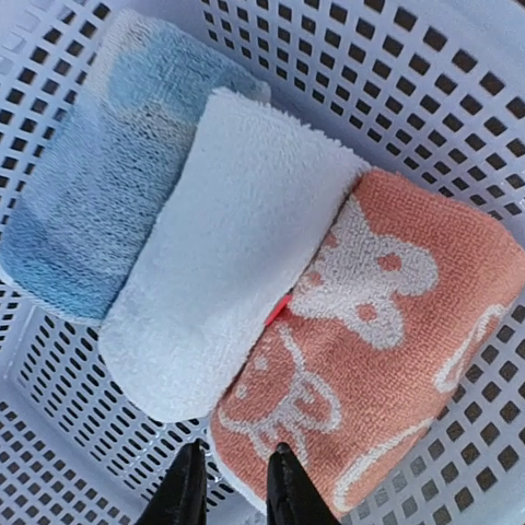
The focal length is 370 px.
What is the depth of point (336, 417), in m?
0.116
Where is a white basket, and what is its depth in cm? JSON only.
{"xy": [7, 415], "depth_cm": 22.1}
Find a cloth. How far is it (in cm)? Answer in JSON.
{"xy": [415, 276], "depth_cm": 10.3}
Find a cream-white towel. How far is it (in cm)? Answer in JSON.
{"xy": [247, 216], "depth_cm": 11.1}
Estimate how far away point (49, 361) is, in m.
0.225
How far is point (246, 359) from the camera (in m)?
0.143
